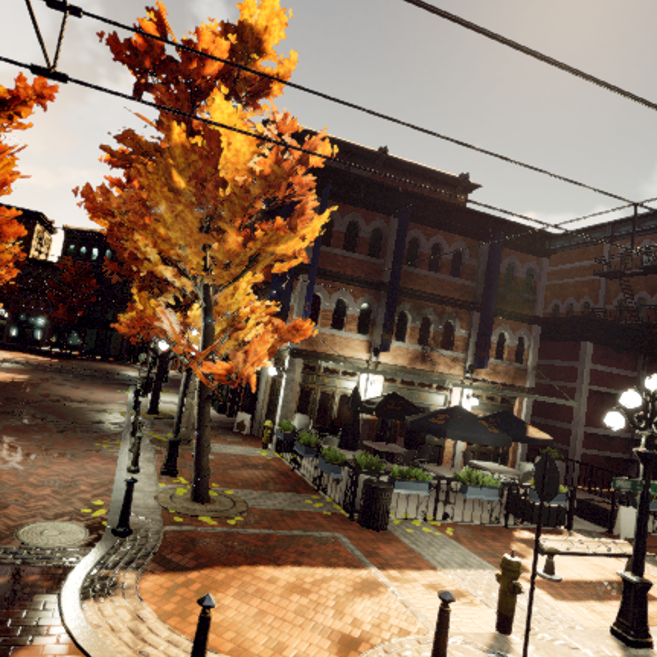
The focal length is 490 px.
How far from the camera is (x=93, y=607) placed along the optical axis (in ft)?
18.5

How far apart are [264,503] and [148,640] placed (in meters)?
5.20

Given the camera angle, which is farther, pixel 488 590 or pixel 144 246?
pixel 144 246

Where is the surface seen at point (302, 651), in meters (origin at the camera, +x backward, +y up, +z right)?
(-5.60, -3.64, -0.31)

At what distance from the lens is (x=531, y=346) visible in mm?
20071

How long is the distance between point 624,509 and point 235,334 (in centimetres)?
1069

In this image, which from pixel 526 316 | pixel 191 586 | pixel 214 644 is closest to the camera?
pixel 214 644

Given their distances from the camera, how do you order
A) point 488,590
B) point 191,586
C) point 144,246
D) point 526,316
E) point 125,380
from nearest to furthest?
1. point 191,586
2. point 488,590
3. point 144,246
4. point 526,316
5. point 125,380

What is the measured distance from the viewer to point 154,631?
5403 mm

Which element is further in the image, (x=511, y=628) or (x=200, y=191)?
(x=200, y=191)

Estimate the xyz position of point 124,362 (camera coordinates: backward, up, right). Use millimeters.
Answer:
(-51526, -3513, -22034)

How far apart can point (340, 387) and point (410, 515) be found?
644cm

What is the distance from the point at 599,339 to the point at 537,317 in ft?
8.51

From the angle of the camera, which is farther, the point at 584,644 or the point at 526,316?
the point at 526,316

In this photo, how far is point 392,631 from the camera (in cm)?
619

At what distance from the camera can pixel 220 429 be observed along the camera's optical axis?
748 inches

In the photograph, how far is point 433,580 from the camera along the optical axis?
8.02m

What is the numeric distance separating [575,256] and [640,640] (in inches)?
942

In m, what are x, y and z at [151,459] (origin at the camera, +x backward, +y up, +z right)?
(-12.43, -3.35, -4.57)

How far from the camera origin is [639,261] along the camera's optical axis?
23.9 meters

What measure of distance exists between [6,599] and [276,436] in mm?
10706

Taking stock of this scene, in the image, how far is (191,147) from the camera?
796 cm

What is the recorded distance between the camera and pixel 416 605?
702 centimetres
